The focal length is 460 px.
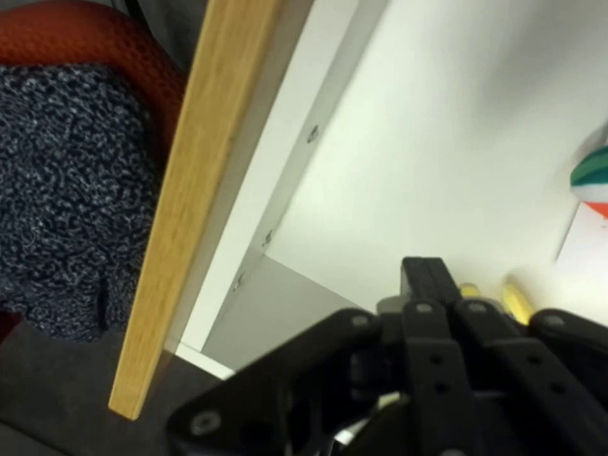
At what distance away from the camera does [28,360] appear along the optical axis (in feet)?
5.998

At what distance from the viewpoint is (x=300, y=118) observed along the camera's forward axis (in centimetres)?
17.0

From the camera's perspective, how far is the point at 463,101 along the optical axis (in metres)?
0.240

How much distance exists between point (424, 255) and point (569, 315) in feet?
0.611

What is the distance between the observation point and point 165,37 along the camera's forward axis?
1132 mm

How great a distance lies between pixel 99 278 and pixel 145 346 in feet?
1.675

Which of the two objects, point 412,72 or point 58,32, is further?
point 58,32

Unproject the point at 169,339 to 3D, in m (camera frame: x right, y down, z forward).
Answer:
(-0.068, 0.057, 0.243)

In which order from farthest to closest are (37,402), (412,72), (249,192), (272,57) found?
(37,402) → (412,72) → (249,192) → (272,57)

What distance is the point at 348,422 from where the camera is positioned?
0.116 metres

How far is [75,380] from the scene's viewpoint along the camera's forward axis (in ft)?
5.921

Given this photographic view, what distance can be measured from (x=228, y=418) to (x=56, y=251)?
0.627 meters

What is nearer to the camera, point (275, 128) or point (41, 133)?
point (275, 128)

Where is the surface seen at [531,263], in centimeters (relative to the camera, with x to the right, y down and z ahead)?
(14.1, 2.2, 28.0)

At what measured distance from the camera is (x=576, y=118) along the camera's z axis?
227 millimetres

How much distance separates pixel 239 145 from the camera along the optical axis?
0.540ft

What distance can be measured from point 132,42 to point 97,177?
178mm

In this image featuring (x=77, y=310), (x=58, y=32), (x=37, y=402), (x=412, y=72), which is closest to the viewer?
(x=412, y=72)

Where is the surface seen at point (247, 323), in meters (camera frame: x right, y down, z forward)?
(-0.036, 0.061, 0.300)

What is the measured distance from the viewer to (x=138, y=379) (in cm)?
25.4

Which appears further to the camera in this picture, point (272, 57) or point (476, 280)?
point (476, 280)

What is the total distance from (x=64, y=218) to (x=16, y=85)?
16.6 centimetres
